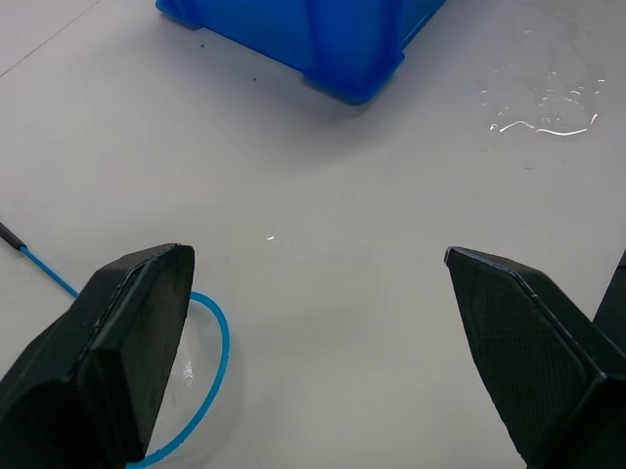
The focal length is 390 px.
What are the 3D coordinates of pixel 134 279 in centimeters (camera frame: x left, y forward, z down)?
(3.3, 7.1, 0.8)

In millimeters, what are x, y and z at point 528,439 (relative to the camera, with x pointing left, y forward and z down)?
(-38, 67, 36)

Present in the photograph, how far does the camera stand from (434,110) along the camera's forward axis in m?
0.218

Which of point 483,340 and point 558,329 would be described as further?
point 483,340

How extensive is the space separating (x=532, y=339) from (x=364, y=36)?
0.175 metres

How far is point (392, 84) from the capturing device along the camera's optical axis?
23.4cm

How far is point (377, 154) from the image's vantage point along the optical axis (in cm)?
20.9

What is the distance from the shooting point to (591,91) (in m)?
0.207

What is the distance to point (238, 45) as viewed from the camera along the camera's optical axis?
272 millimetres

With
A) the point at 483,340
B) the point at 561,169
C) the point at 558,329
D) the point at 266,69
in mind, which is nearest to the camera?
the point at 558,329

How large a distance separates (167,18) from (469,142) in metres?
0.256

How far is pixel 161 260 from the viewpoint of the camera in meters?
0.080

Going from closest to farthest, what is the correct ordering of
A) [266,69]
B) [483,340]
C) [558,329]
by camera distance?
[558,329] < [483,340] < [266,69]

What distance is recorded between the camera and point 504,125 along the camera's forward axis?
0.206 m

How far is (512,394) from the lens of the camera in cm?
7.2

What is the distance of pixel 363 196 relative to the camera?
197 mm

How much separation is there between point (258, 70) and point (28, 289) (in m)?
0.187

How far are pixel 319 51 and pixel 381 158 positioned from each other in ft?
0.232

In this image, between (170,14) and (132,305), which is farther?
(170,14)

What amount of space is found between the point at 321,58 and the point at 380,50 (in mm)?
33

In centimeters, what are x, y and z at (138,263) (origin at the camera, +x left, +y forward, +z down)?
(3.4, 7.7, 0.6)

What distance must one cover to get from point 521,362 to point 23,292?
0.225 metres
